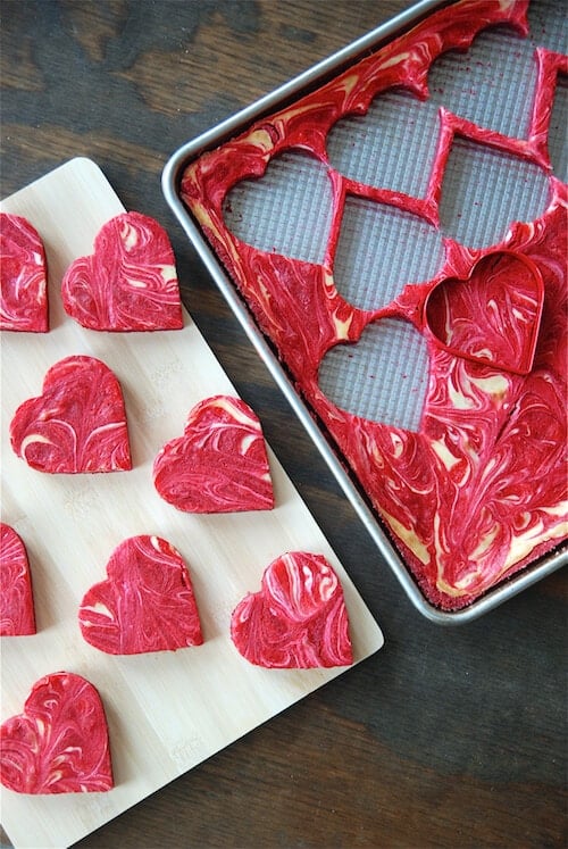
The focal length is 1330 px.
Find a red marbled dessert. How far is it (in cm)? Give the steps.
Location: (142, 601)
Edges: (105, 651), (177, 551)
Size in the image = sqrt((177 - 105)^2 + (651 - 551)^2) = 123 px
Physical size ≈ 6.5 cm
Depth = focal length * physical size / size in the image = 1330 * 6.5 / 123 = 70.3 cm
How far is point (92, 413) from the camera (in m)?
0.702
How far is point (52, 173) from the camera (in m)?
0.707
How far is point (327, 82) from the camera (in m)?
0.707
